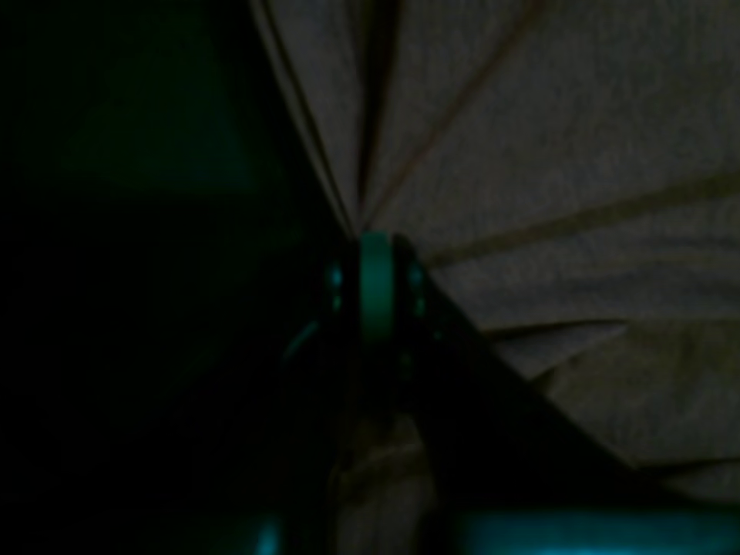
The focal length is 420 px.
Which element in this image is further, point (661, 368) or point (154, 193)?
point (661, 368)

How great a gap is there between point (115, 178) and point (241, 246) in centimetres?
3.3

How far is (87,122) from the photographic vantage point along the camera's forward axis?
3.75 inches

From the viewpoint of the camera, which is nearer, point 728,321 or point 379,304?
point 379,304

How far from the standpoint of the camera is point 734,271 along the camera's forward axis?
147mm

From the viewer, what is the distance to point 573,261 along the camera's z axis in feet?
0.427

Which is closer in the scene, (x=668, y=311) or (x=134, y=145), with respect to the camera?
(x=134, y=145)

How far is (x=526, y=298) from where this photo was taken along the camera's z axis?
13.0 cm

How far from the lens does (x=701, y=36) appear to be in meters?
0.121

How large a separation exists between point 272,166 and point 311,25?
0.111 ft

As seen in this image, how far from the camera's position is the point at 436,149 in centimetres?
11.2

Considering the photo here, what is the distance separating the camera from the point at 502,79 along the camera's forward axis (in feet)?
0.366

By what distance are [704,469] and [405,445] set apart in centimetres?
12.8

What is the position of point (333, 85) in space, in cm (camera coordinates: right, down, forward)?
(-0.9, -4.7, 10.3)

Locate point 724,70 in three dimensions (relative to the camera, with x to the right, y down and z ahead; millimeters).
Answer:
(106, -62, 125)

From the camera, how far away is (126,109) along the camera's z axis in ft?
0.315

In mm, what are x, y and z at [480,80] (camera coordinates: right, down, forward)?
(29, -52, 110)

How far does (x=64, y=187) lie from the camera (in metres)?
0.098

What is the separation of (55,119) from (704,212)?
0.186 meters

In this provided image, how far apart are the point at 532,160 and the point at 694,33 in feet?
0.198
